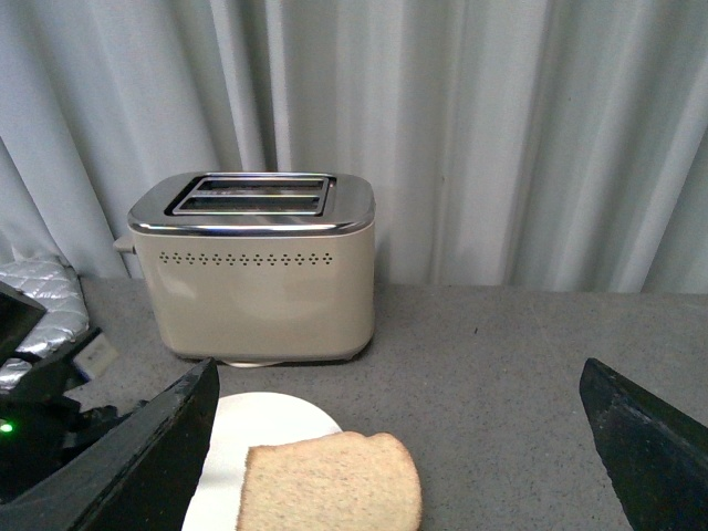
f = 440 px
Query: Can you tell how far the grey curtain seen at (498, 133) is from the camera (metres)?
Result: 0.555 metres.
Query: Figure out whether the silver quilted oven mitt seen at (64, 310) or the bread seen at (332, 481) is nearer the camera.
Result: The bread.
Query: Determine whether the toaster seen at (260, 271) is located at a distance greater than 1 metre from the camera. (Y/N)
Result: N.
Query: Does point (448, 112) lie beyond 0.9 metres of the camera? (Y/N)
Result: N.
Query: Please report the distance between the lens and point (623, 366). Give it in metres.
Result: 0.508 metres.
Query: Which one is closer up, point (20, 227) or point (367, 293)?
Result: Point (367, 293).
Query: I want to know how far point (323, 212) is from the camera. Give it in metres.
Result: 0.442 metres.
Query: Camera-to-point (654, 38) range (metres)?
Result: 0.496 metres.
